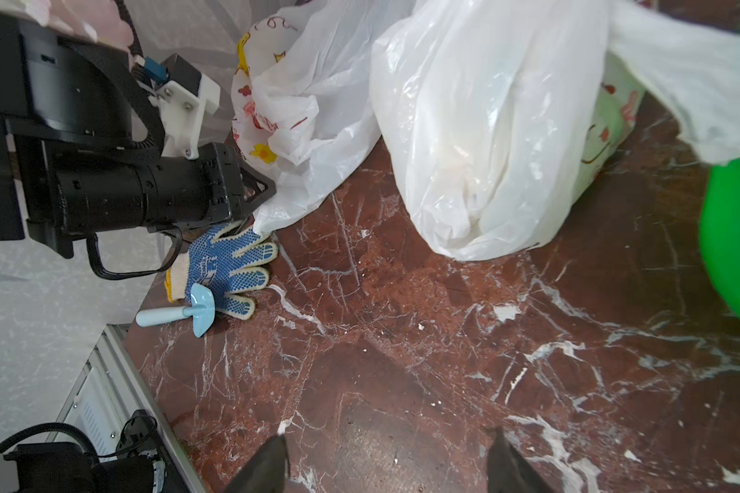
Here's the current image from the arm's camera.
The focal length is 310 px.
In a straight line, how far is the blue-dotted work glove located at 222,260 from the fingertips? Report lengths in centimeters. I'd put it at 43.7 centimeters.
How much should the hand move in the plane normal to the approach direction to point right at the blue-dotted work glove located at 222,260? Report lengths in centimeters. Move 24.2 centimeters to the left and 9.7 centimeters down.
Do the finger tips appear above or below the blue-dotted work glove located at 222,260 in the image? The finger tips appear below the blue-dotted work glove located at 222,260 in the image.
